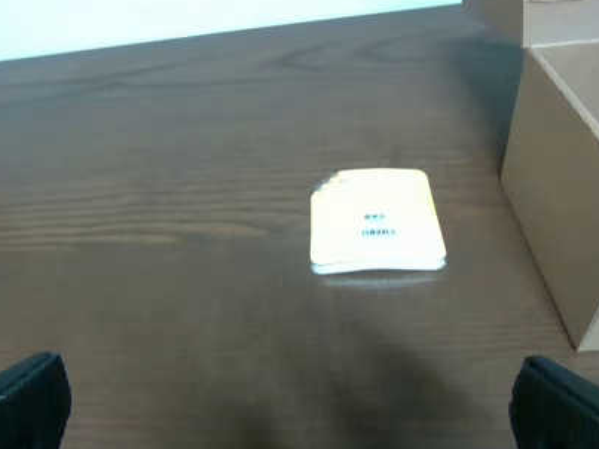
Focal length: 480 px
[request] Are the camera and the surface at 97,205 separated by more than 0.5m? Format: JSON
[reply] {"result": false}
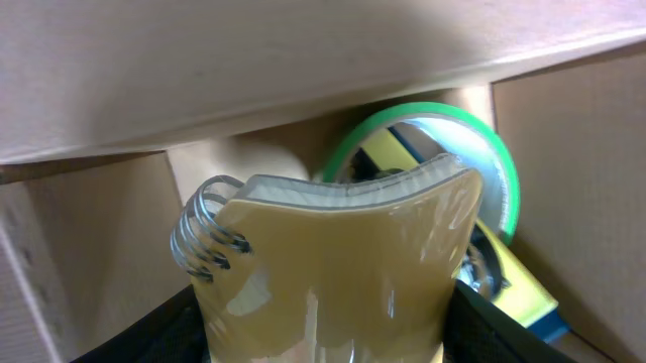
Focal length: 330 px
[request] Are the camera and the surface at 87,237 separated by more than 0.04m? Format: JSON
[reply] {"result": true}
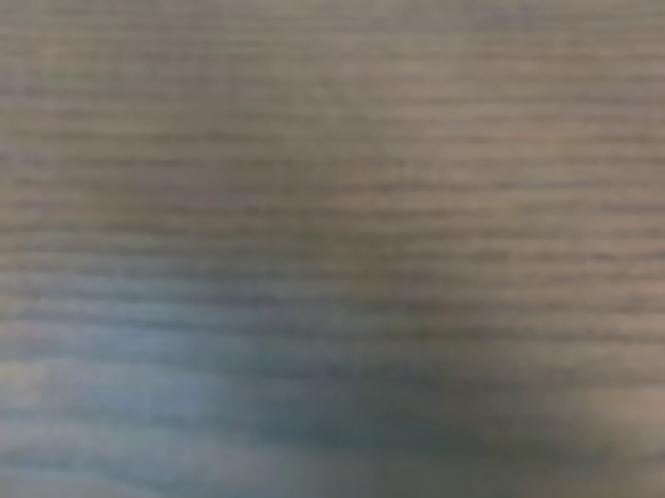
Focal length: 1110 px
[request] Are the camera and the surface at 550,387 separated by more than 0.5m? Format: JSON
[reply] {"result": false}
